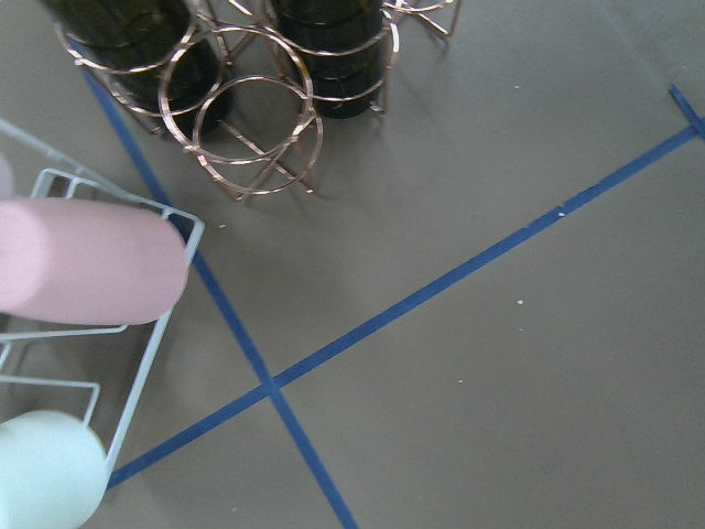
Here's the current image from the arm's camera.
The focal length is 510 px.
Operator: what is distance of the surface at column 50, row 358 to the camera
(Unit: centimetres) Round it. Format: JSON
Robot: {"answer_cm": 42}
Operator: Is it the surface at column 192, row 20 or the surface at column 216, row 215 that's closer to the camera? Format: JSON
Robot: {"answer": "surface at column 192, row 20"}
Operator: Depth reading at the surface at column 126, row 195? (Unit: centimetres) Round it. Format: JSON
Robot: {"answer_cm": 43}
Operator: How far away from the viewer does the surface at column 153, row 150 sit? (Unit: centimetres) Round it. Format: JSON
Robot: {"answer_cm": 44}
Operator: Estimate depth: the surface at column 589, row 268. (Unit: centimetres) Round it. Format: JSON
Robot: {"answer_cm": 42}
Operator: From this vantage point, how far off is the surface at column 431, row 54? (Unit: centimetres) Round it. Format: JSON
Robot: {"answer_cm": 44}
